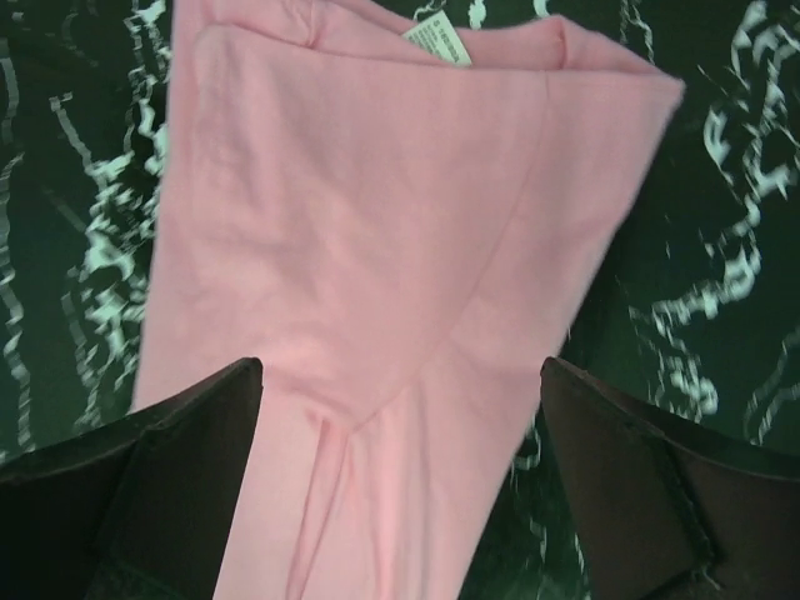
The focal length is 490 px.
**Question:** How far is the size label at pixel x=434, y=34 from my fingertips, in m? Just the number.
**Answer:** 0.179

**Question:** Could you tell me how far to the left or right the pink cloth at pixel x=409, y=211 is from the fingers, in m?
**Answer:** right: 0.004

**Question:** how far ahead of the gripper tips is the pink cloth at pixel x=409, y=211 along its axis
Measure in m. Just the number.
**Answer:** 0.119

